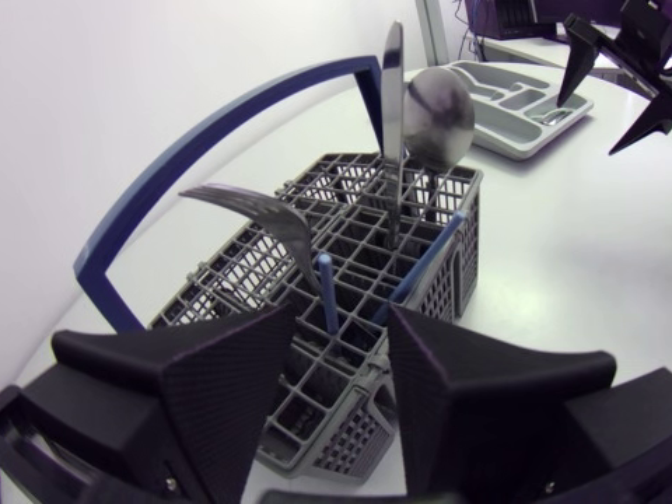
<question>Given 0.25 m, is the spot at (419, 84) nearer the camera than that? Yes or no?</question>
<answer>Yes</answer>
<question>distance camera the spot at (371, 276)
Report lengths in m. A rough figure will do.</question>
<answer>About 0.17 m</answer>
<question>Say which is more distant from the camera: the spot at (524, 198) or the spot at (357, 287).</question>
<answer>The spot at (524, 198)</answer>
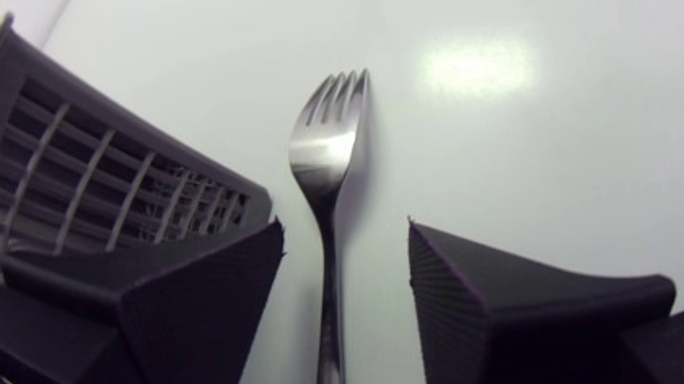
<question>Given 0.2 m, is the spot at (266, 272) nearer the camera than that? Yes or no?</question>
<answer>Yes</answer>
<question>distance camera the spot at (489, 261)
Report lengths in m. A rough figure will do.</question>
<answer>About 0.06 m</answer>
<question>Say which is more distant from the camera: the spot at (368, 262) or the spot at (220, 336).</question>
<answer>The spot at (368, 262)</answer>
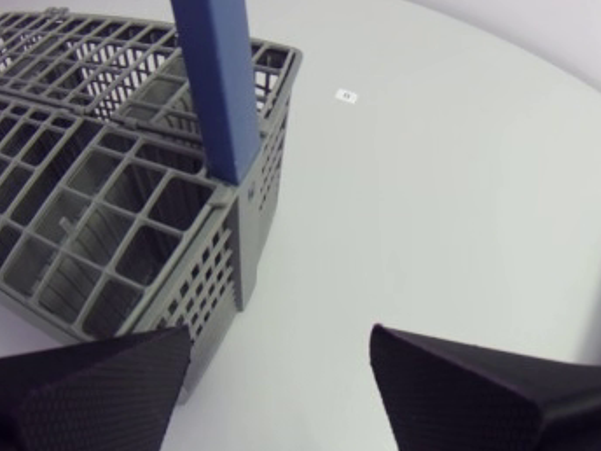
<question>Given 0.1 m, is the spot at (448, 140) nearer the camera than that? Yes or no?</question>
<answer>No</answer>
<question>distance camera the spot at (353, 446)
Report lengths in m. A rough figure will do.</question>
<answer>About 0.19 m</answer>
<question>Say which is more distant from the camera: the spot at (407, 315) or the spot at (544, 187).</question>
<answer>The spot at (544, 187)</answer>
